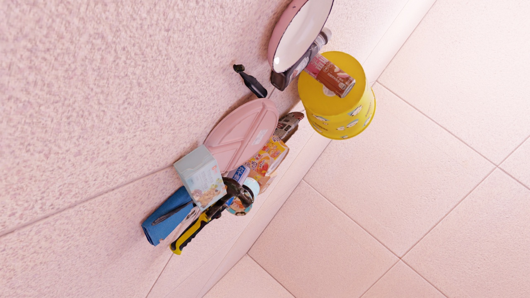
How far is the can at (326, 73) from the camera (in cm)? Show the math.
Edge pixels: (310, 61), (350, 90)
True size across the line of sight ≈ 12.6 cm
Size in the image = √((350 - 310)² + (90 - 61)²) = 49 px
Focal length ≈ 380 px
Distance from the camera = focal length × true size / size in the image = 380 × 12.6 / 49 = 97.7 cm
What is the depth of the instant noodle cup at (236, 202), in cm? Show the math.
Edge pixels: (256, 180), (234, 215)
True size across the line of sight ≈ 14.0 cm
Size in the image = √((256 - 234)² + (215 - 180)²) = 41 px
Distance from the camera = focal length × true size / size in the image = 380 × 14.0 / 41 = 129.8 cm
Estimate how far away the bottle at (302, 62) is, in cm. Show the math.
Edge pixels: (272, 85), (328, 29)
True size across the line of sight ≈ 18.7 cm
Size in the image = √((328 - 272)² + (85 - 29)²) = 79 px
Distance from the camera = focal length × true size / size in the image = 380 × 18.7 / 79 = 89.9 cm
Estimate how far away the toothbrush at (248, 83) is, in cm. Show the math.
Edge pixels: (233, 64), (265, 97)
True size across the line of sight ≈ 9.2 cm
Size in the image = √((265 - 233)² + (97 - 64)²) = 46 px
Distance from the camera = focal length × true size / size in the image = 380 × 9.2 / 46 = 76.0 cm
